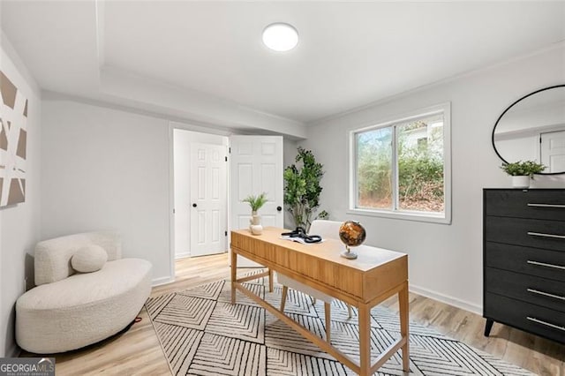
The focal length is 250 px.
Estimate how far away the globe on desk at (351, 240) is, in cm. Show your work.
Opposite edges: (352, 220), (352, 259)
Real span ≈ 24.6 cm
Span in pixels = 259 - 220 = 39 px
Distance = focal length * real span / span in pixels = 250 * 24.6 / 39 = 157.7 cm
